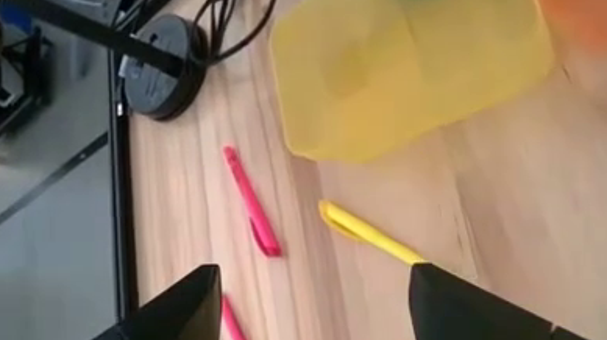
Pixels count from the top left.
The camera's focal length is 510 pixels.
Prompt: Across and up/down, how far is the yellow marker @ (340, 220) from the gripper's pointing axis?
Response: 0.042 m right, 0.097 m down

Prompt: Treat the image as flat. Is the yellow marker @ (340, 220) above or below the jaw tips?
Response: above

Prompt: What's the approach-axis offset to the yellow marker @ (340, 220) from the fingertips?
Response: 0.281 m

